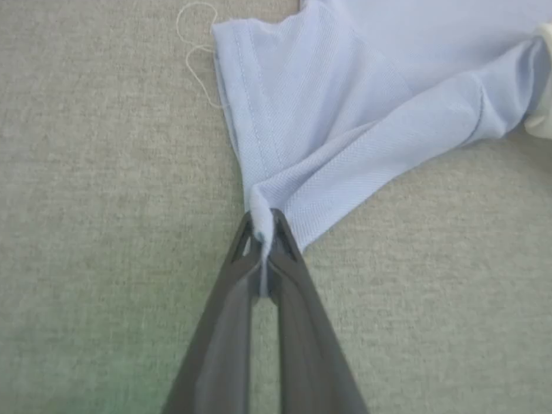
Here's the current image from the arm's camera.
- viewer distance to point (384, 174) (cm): 13.6
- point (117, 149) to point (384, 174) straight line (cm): 11.9
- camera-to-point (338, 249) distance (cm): 12.4
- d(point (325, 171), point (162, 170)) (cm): 6.9
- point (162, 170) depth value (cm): 11.7
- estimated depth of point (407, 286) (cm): 12.7
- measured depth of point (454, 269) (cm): 13.4
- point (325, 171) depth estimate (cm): 12.2
